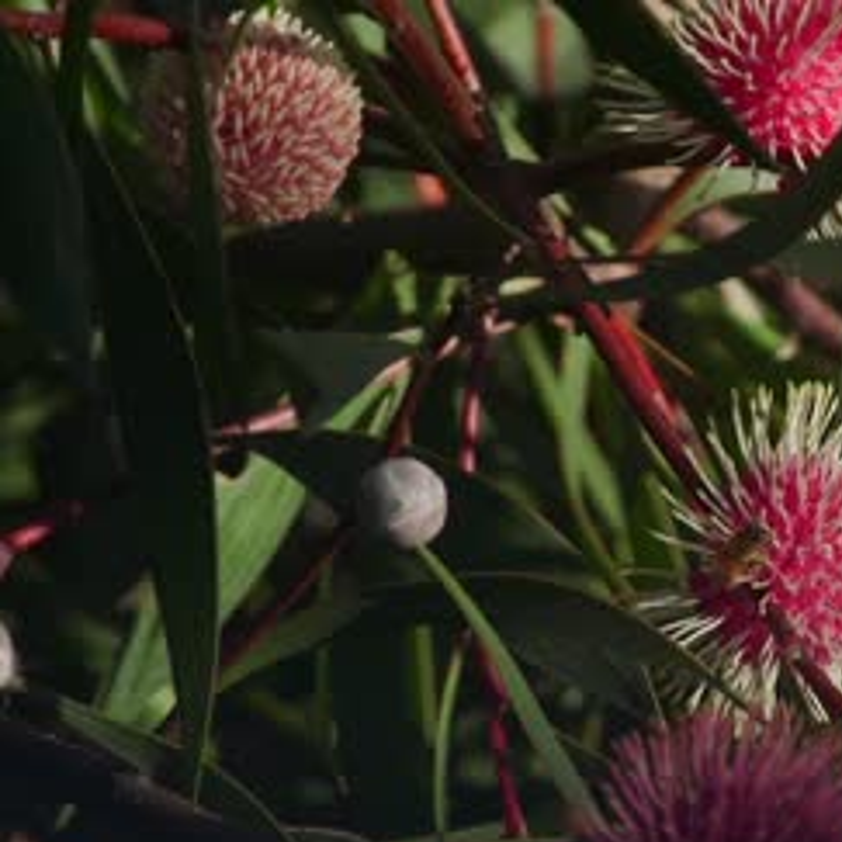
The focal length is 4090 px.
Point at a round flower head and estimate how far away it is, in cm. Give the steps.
Location: (802, 545)
Edges: (770, 705), (826, 386)
Size in pixels = sqrt((826 - 770)^2 + (705 - 386)^2) = 324 px
Real size ≈ 4.9 cm
Depth = focal length * real size / size in pixels = 4090 * 4.9 / 324 = 61.9 cm
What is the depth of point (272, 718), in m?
0.77
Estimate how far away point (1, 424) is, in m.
0.80
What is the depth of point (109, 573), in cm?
72.8
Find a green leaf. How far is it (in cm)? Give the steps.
Location: (168, 462)
Edges: (105, 171), (195, 788)
Size in pixels = sqrt((195 - 105)^2 + (788 - 171)^2) = 624 px
Real size ≈ 8.6 cm
Depth = focal length * real size / size in pixels = 4090 * 8.6 / 624 = 56.4 cm
